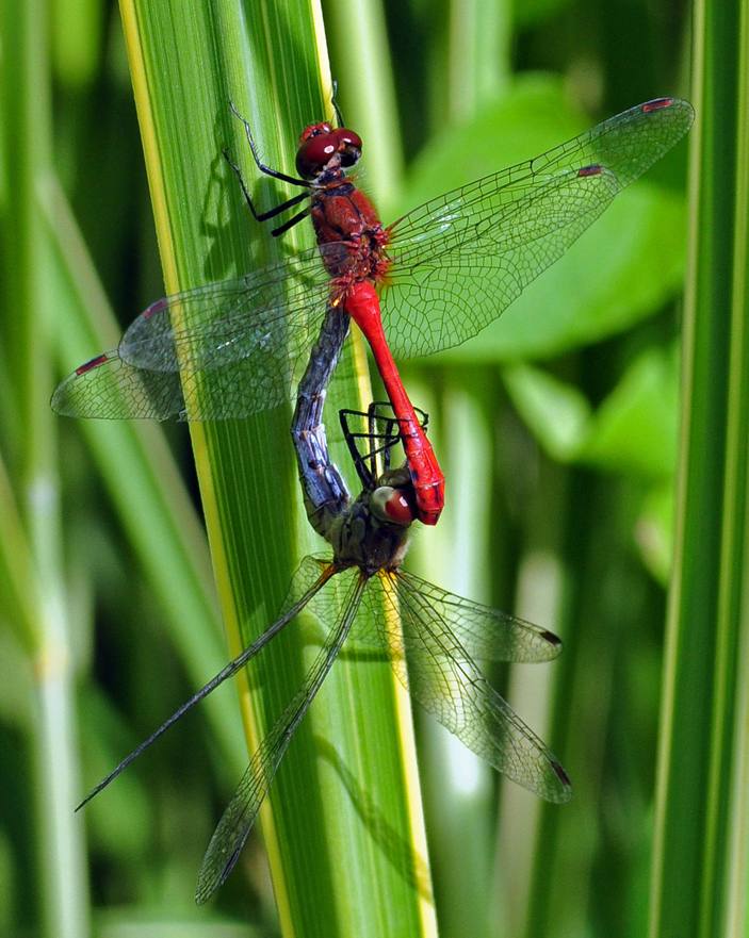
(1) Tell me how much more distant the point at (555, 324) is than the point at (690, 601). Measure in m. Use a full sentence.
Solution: The range offset of the point at (555, 324) beyond the point at (690, 601) is 0.027 meters.
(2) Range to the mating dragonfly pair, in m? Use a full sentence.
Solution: Along the camera's viewing axis, the mating dragonfly pair is 0.097 meters out.
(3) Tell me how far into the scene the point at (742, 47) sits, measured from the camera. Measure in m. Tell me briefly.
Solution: The point at (742, 47) is at a depth of 0.086 meters.
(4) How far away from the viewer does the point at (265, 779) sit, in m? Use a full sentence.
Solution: The range from the camera to the point at (265, 779) is 0.089 meters.
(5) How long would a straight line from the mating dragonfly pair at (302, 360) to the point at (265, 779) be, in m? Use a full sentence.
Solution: A string stretched from the mating dragonfly pair at (302, 360) to the point at (265, 779) would measure 0.032 meters.
